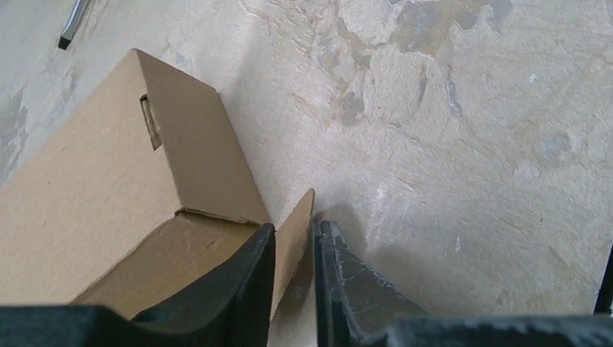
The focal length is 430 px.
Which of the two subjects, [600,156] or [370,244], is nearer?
[600,156]

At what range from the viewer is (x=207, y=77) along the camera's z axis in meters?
0.245

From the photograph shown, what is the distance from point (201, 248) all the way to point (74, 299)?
0.052 metres

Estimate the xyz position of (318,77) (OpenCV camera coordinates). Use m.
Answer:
(0.006, -0.045, 0.201)

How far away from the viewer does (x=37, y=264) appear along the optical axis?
0.188 meters

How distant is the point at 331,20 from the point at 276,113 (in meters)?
0.053

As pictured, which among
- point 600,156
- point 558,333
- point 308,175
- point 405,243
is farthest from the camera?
point 308,175

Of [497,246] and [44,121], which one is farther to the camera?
[44,121]

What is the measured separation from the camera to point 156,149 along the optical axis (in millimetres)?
166

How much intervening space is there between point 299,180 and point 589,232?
0.111 metres

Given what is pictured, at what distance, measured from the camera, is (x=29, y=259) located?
0.193 meters

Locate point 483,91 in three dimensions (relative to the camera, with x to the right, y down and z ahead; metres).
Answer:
(0.066, -0.031, 0.156)

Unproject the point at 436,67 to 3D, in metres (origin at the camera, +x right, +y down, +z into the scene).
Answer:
(0.053, -0.043, 0.169)

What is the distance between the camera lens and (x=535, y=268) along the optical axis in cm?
13.3

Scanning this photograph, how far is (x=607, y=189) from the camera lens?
0.127 m

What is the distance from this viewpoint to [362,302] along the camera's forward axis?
0.082 meters

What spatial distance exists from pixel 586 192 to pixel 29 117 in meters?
0.389

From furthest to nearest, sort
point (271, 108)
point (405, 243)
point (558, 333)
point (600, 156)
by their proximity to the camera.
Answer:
point (271, 108) > point (405, 243) > point (600, 156) > point (558, 333)

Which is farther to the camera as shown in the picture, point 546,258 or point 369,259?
point 369,259

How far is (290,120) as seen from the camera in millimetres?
203

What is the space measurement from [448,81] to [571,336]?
0.476ft

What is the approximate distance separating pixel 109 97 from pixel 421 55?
13.9cm

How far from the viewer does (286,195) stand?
193 mm
